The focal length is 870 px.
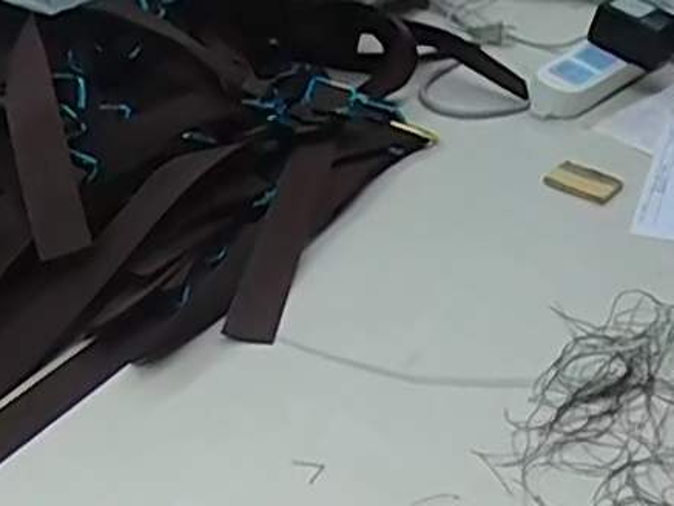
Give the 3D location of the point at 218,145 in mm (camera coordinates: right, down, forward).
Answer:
(-90, -82, 663)

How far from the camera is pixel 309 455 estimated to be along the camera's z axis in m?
0.481

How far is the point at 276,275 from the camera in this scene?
0.604 m

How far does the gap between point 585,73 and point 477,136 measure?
0.450 ft

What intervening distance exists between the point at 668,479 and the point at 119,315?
34.9cm

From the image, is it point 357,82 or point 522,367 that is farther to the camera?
point 357,82

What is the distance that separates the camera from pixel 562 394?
0.508 m

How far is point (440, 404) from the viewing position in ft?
1.689

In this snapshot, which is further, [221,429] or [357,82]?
[357,82]

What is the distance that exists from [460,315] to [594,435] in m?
0.140

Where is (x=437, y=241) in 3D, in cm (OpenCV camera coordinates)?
(7.5, -0.9, 65.3)

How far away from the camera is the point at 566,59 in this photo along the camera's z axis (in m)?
0.820

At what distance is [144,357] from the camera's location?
55.9cm

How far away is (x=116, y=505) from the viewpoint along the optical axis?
18.11 inches

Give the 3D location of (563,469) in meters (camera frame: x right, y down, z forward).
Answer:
(0.121, 0.115, 0.461)

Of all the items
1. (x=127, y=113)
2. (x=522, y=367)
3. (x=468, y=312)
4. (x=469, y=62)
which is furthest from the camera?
(x=469, y=62)

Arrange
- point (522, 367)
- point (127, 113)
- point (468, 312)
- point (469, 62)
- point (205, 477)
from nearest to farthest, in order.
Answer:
1. point (205, 477)
2. point (522, 367)
3. point (468, 312)
4. point (127, 113)
5. point (469, 62)

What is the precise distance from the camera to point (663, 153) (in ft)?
2.448

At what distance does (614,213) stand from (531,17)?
1.229 ft

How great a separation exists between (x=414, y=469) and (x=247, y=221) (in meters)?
0.254

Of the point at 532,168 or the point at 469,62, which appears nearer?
the point at 532,168

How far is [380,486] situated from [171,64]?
0.396 m

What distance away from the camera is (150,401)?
521 mm
